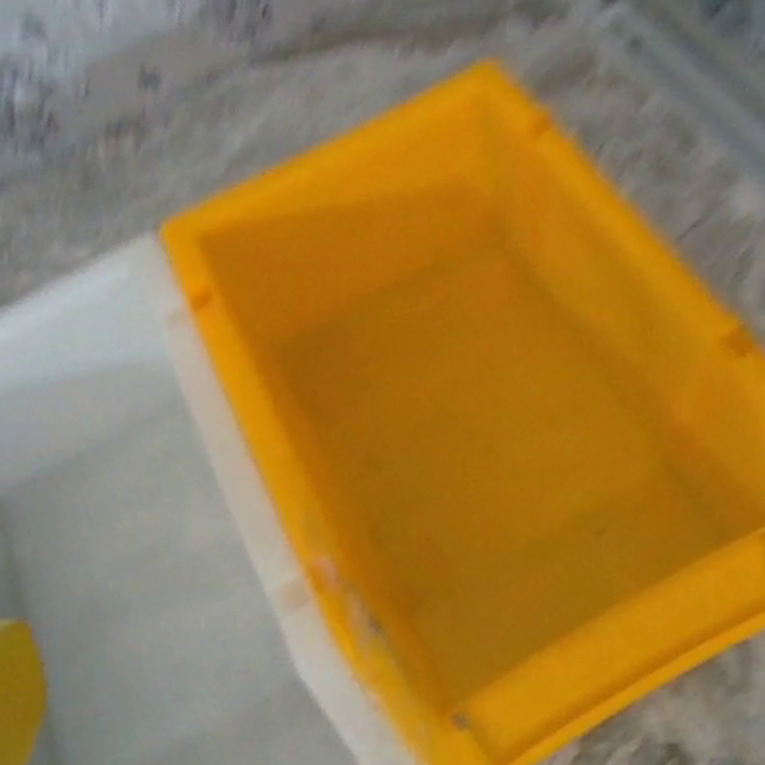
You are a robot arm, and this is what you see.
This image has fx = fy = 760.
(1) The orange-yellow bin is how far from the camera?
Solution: approximately 258 millimeters
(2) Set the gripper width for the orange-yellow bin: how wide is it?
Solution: approximately 121 millimeters
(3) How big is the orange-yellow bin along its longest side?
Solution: approximately 181 millimeters
